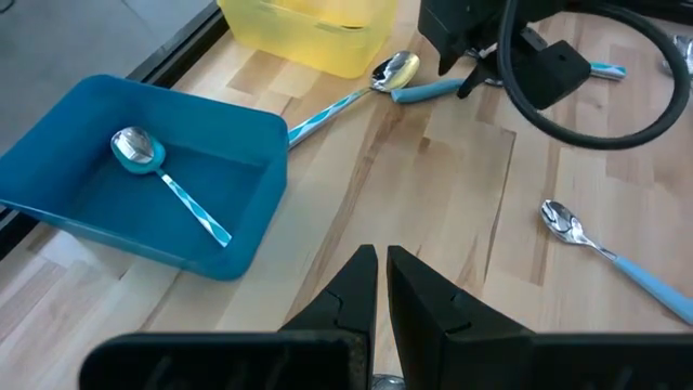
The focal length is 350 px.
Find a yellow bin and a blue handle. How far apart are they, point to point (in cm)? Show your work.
Yellow bin: pixel (328, 34), depth ≈ 34.8 cm
Blue handle: pixel (415, 93), depth ≈ 36.7 cm
Offset in the image plane ≈ 10.5 cm
Depth offset = 36.7 − 34.8 = 1.9 cm
Distance = √(offset in the image plane² + depth offset²) = √(10.5² + 1.9²) = 10.7 cm
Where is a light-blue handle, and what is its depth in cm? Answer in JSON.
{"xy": [639, 274], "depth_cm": 27.1}
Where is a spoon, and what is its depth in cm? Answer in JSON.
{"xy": [564, 225], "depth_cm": 29.0}
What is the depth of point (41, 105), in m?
1.514
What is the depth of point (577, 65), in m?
0.277
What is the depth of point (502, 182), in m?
0.323
